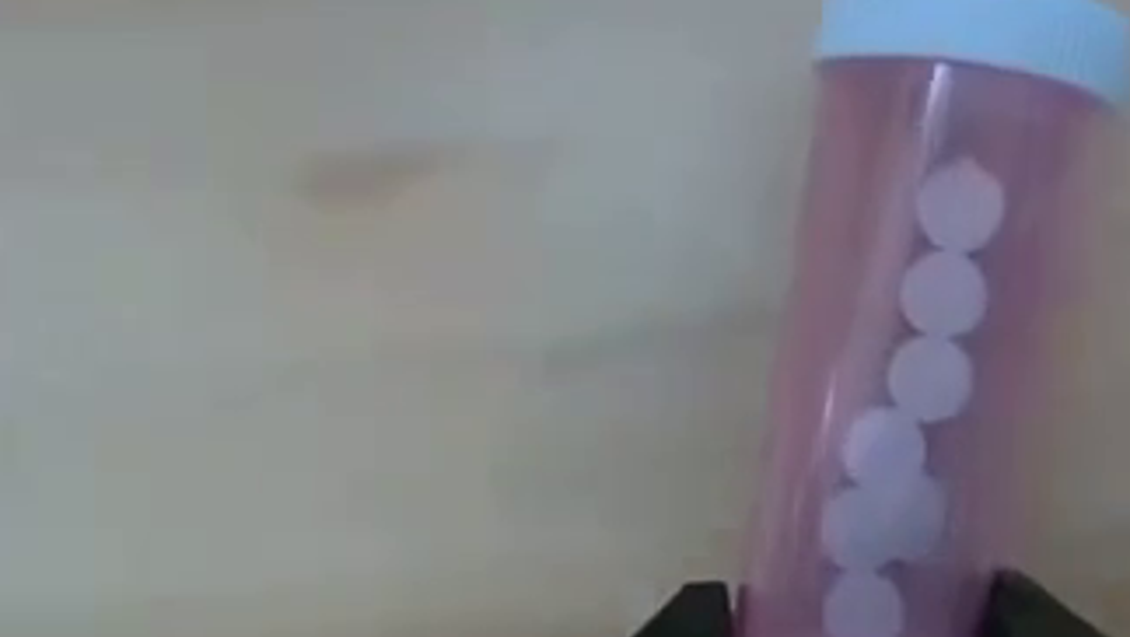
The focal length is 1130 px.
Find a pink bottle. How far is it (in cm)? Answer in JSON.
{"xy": [939, 327], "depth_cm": 9.5}
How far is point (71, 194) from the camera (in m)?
0.121
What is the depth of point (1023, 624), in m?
0.091
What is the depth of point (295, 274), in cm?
11.8
